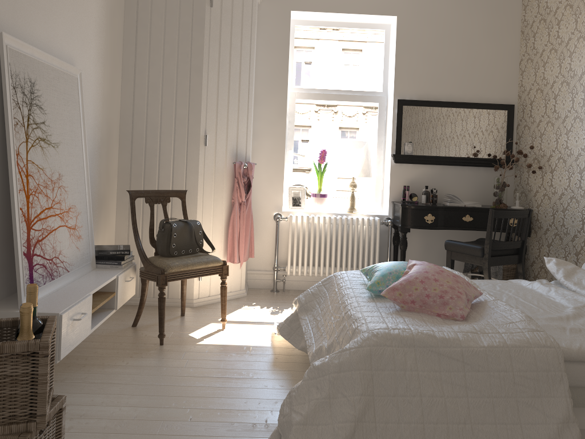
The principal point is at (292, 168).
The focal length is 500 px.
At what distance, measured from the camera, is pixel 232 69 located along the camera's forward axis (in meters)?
4.03

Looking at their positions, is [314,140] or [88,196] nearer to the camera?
[88,196]

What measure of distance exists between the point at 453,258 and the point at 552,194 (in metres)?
0.95

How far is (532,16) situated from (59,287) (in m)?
4.17

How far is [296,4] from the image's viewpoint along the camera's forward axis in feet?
14.7

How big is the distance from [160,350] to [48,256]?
2.98 feet

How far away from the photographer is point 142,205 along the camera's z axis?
3.82 m

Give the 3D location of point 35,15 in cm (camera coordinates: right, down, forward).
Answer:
(-125, -75, 245)

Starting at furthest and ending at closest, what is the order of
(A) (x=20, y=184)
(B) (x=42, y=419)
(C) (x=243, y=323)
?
(C) (x=243, y=323) → (A) (x=20, y=184) → (B) (x=42, y=419)

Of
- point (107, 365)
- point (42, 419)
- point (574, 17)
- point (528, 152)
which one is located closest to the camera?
point (42, 419)

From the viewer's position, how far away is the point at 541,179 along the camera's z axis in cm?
407

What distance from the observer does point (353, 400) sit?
5.48ft

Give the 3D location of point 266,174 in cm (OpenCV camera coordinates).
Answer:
(-23, 5, 448)

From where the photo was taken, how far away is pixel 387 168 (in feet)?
15.2

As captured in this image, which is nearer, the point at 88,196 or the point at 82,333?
the point at 82,333

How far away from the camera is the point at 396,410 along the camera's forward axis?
169 centimetres

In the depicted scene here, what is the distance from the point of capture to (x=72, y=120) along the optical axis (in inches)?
110

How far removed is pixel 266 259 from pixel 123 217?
1.32 meters

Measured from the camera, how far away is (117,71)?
12.1 feet

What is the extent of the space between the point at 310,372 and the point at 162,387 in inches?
40.2

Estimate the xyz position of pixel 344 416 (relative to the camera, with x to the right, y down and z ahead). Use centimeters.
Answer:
(17, 81, 164)

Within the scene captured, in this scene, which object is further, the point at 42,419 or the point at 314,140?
the point at 314,140

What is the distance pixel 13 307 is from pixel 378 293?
1602 mm
